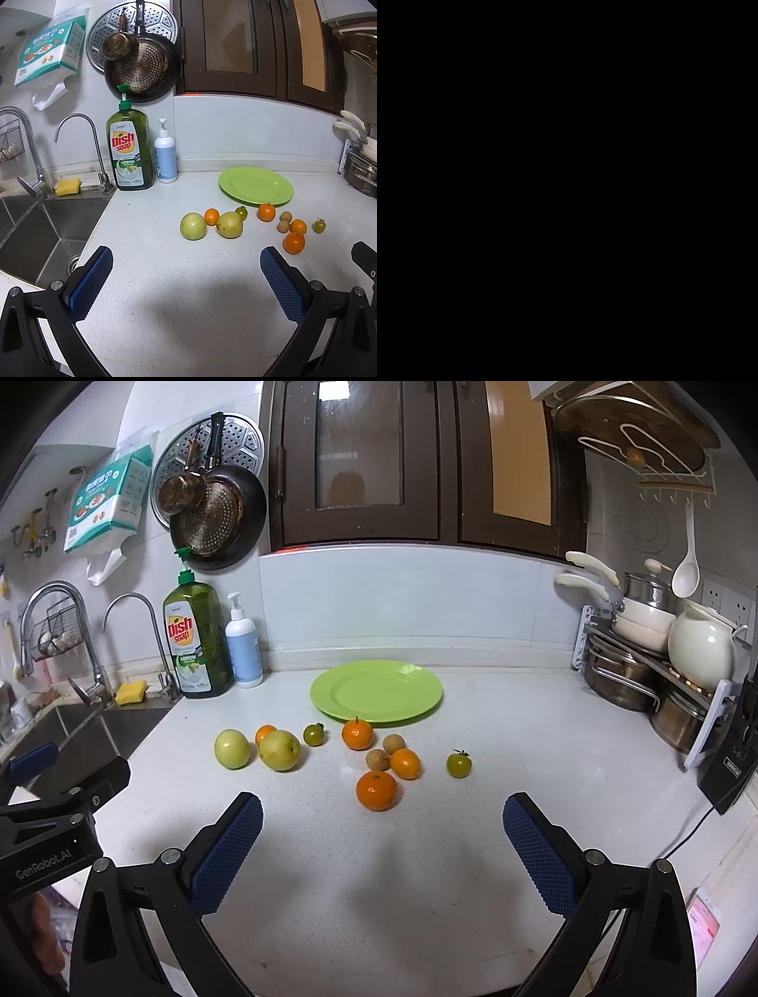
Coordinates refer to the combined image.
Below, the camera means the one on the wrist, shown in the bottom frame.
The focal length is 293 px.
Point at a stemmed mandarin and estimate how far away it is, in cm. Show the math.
Location: (357, 735)
Opposite edges: (343, 740), (373, 729)
Span in pixels = √((373 − 343)² + (740 − 729)²) = 32 px
Actual span ≈ 4.0 cm
Distance = focal length × actual span ÷ span in pixels = 293 × 4.0 ÷ 32 = 36.6 cm
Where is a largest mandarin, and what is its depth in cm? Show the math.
Location: (376, 790)
Opposite edges: (357, 781), (395, 799)
Span in pixels = √((395 − 357)² + (799 − 781)²) = 42 px
Actual span ≈ 4.2 cm
Distance = focal length × actual span ÷ span in pixels = 293 × 4.2 ÷ 42 = 29.3 cm
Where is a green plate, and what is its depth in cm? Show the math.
Location: (376, 692)
Opposite edges: (309, 692), (443, 692)
Span in pixels = 443 − 309 = 134 px
Actual span ≈ 22.1 cm
Distance = focal length × actual span ÷ span in pixels = 293 × 22.1 ÷ 134 = 48.3 cm
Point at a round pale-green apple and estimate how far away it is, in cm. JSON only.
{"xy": [233, 748], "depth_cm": 32.5}
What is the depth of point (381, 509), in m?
0.515
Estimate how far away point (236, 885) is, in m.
0.204
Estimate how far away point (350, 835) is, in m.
0.263
